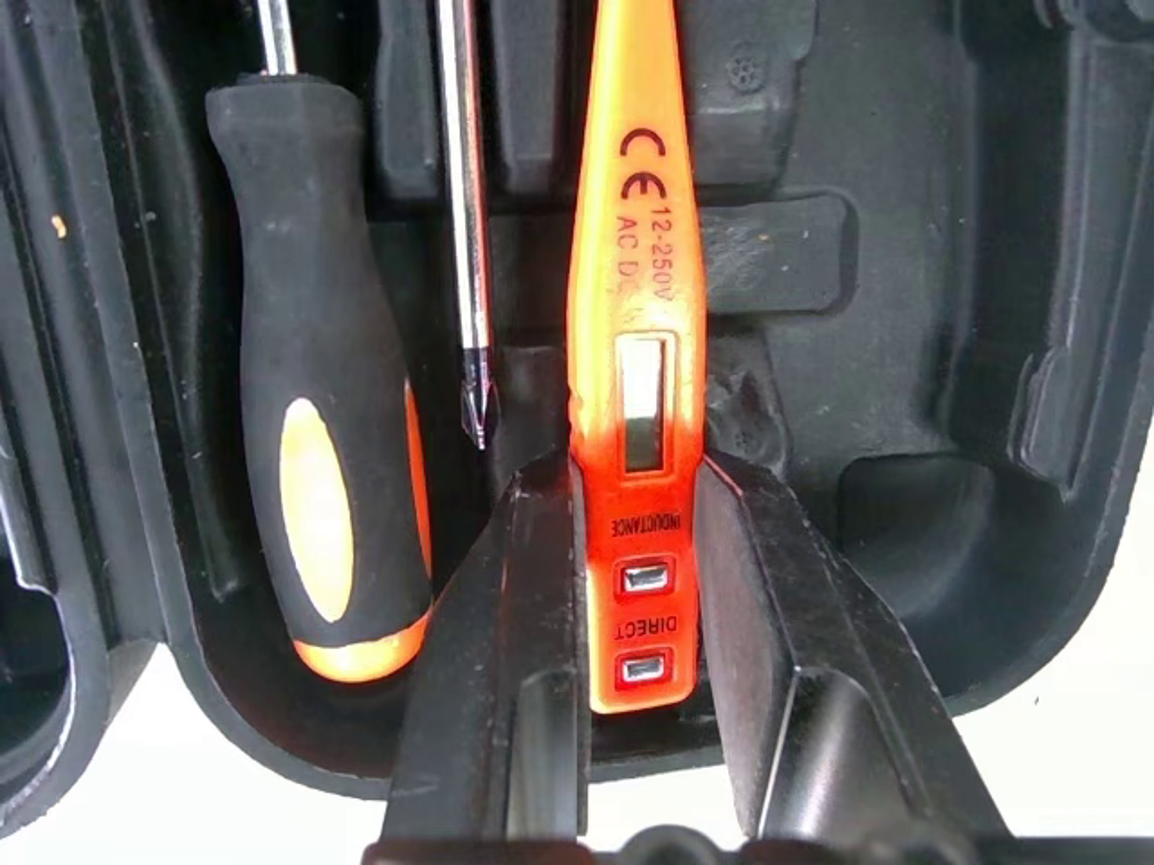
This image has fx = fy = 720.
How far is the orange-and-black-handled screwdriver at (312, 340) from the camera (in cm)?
8.8
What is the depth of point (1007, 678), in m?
0.110
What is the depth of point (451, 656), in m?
0.061
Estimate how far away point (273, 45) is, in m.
0.087
